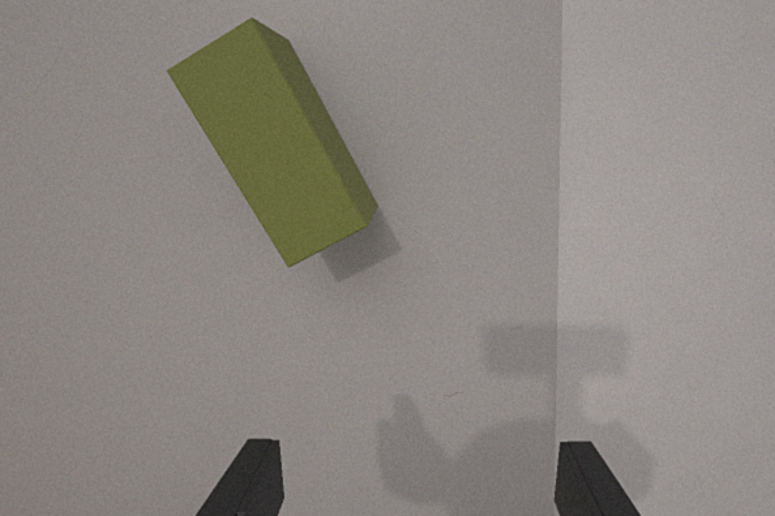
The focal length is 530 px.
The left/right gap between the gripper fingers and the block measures 5 cm to the left.
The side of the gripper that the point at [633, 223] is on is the right.
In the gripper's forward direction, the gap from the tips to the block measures 9 cm.
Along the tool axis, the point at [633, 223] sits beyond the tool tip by 15 cm.
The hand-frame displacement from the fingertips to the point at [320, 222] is 4 cm to the left, 5 cm up and 9 cm forward.
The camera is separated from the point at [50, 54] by 24 cm.
